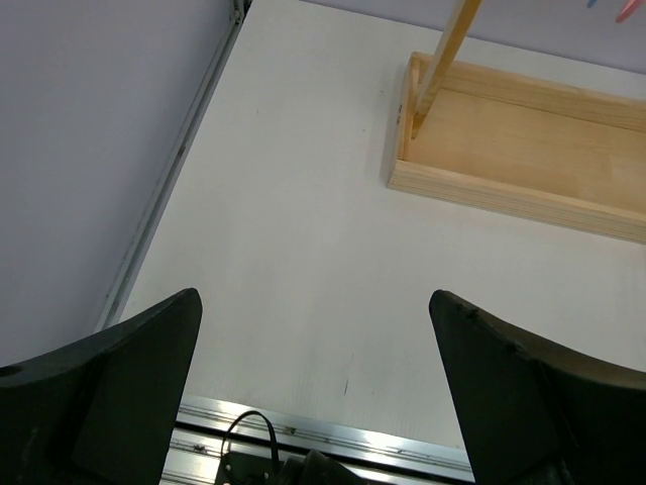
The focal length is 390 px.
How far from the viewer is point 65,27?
1.147 ft

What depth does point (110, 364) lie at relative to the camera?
0.272 ft

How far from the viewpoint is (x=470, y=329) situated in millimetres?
111

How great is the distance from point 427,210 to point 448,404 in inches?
10.31

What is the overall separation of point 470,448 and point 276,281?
0.41 m

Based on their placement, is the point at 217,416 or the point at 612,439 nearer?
the point at 612,439

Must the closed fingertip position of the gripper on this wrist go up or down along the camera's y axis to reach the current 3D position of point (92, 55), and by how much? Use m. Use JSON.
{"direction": "up", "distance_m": 0.212}

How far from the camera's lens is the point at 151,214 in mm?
557

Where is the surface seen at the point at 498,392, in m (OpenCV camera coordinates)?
(0.042, 0.035, 0.095)

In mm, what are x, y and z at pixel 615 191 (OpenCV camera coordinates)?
(457, -86, 612)

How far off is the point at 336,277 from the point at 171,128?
0.35 metres

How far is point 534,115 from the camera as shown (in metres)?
0.66

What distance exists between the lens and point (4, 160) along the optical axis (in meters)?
0.32

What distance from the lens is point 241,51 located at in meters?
0.67

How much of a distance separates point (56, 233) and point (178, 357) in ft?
1.19

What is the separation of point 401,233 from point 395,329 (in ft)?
0.45

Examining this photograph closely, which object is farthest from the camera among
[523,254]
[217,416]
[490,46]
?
[490,46]

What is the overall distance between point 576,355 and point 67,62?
448 mm

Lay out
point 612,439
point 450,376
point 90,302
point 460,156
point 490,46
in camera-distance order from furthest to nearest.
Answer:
point 490,46 → point 460,156 → point 90,302 → point 450,376 → point 612,439

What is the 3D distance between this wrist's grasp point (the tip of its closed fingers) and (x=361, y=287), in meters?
0.37

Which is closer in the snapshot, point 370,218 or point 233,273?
point 233,273

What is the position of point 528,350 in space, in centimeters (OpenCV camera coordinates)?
(4.5, 2.3, 8.7)

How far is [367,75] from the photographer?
67.1 centimetres

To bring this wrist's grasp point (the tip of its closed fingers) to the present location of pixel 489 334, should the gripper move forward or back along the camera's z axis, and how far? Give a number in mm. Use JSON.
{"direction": "back", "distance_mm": 50}

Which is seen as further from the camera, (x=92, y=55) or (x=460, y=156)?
(x=460, y=156)

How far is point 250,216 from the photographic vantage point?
1.783 ft

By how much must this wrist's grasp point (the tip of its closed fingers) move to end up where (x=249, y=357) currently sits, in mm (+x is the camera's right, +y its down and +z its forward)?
(-87, 113, 319)
